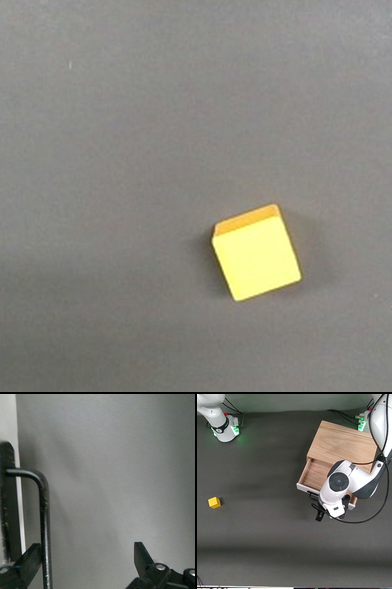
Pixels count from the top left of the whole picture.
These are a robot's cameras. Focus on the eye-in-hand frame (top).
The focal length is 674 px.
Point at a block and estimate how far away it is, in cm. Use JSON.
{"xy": [256, 254], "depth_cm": 47.2}
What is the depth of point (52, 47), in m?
0.494
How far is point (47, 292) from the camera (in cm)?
53.1
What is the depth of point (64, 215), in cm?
51.8
